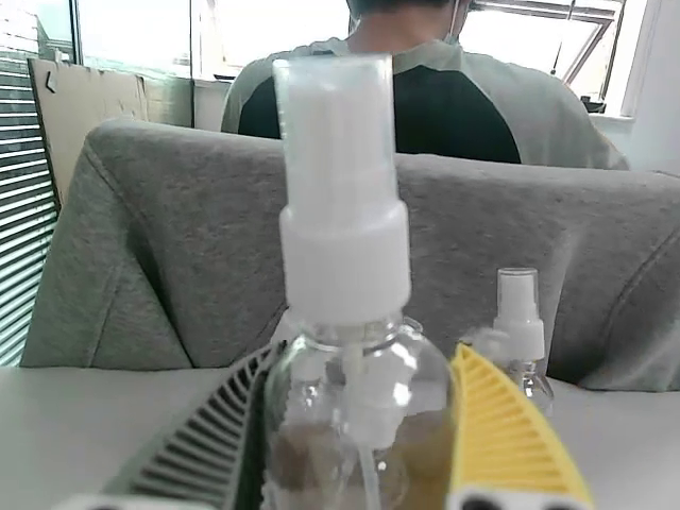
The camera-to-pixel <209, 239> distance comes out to 36 centimeters.
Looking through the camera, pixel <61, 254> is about 35 centimeters away.
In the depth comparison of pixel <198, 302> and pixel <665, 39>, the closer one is pixel <198, 302>.
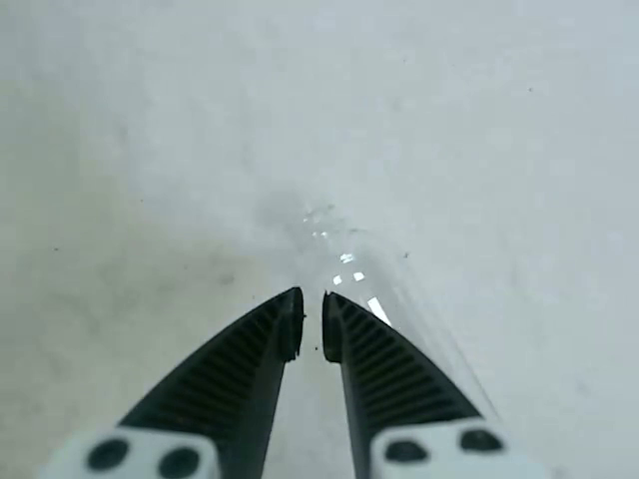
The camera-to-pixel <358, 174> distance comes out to 18 centimeters.
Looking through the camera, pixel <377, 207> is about 18 centimeters away.
